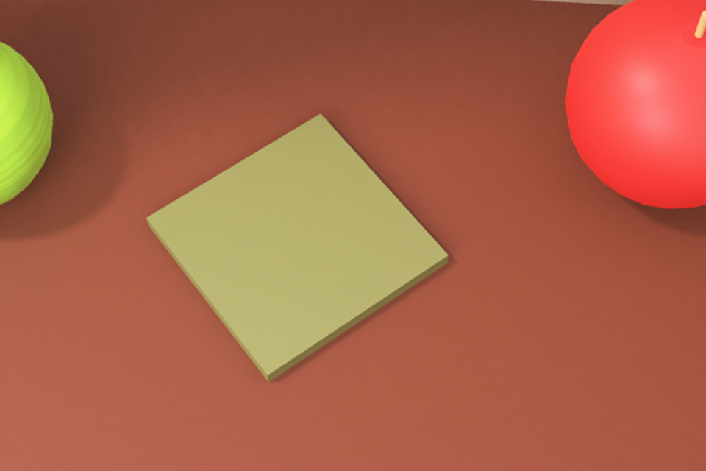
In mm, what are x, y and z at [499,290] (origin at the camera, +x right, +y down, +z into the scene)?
(52, 19, 439)

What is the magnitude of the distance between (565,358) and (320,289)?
8.7 cm

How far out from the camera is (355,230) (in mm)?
445

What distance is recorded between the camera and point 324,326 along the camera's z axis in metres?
0.43

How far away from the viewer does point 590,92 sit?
1.374 ft

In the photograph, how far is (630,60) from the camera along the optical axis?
0.41 meters

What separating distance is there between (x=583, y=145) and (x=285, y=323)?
120 millimetres

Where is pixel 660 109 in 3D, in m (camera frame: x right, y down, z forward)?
(0.100, -0.041, 0.402)

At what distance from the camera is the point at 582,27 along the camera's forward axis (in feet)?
1.64

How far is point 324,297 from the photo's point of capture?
432mm

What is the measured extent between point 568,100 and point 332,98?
0.315 ft

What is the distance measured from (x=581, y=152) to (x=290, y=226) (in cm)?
10.6

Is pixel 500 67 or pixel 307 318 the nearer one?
pixel 307 318

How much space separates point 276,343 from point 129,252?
0.07 m

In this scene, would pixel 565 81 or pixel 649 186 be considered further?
pixel 565 81

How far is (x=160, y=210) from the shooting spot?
451mm

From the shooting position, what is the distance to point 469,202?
0.46 m

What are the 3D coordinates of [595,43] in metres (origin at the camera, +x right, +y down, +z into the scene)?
(0.083, -0.066, 0.424)

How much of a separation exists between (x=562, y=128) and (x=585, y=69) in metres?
0.05

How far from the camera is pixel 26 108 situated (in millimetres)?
427
